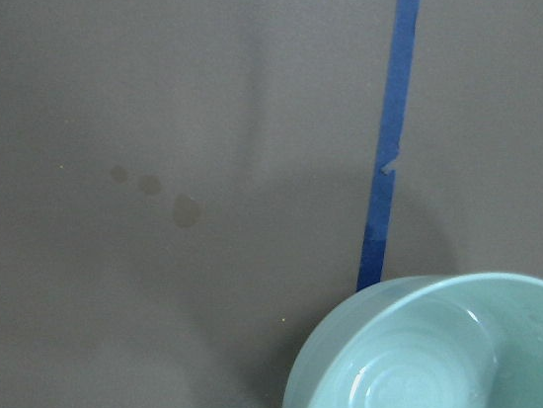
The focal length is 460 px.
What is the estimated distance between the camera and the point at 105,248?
0.551ft

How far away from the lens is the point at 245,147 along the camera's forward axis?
0.174 metres

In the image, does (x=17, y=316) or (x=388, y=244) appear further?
(x=388, y=244)

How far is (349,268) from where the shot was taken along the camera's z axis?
191 mm

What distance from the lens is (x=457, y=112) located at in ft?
0.634

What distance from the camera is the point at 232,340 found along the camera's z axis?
0.600 feet

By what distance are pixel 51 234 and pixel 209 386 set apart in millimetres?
85

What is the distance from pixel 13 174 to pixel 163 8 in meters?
0.079

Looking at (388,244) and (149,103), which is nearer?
(149,103)

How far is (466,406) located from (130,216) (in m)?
0.162

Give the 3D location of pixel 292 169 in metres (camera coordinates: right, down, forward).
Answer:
(0.008, -0.014, 0.180)

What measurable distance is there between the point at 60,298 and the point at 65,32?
95mm

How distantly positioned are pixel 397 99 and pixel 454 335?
10.1cm

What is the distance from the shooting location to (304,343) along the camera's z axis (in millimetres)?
191

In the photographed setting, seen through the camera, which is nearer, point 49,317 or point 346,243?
point 49,317

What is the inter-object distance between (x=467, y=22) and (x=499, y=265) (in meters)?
0.105

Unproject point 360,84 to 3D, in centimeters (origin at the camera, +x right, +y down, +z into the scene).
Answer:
(3.5, -4.7, 18.2)

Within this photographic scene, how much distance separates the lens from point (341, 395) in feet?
0.618

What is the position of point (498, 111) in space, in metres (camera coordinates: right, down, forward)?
(0.096, -0.039, 0.197)

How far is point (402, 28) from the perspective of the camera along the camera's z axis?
0.183m

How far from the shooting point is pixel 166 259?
0.173 meters
